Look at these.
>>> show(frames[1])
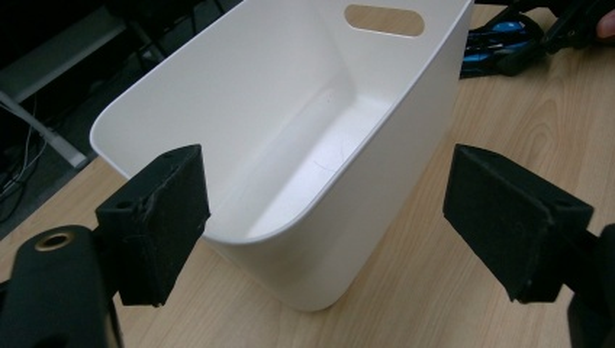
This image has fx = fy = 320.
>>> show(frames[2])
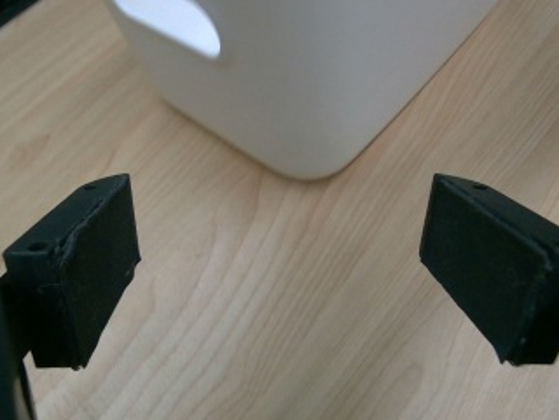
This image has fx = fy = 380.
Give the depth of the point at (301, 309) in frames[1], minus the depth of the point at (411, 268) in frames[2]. 0.038 metres
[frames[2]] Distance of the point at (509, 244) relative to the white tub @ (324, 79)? approximately 0.109 metres
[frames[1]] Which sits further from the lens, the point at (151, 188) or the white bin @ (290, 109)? the white bin @ (290, 109)
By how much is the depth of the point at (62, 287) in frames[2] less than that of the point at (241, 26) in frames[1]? 0.217 metres
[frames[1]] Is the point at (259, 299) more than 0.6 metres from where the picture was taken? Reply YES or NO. NO
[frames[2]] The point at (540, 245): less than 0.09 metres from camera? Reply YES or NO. YES
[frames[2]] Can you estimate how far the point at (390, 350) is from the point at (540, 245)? approximately 0.126 metres
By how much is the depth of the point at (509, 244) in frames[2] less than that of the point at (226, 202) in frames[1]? 0.250 metres
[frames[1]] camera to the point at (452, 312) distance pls approximately 0.228 metres
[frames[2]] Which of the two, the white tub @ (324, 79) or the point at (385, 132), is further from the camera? the point at (385, 132)
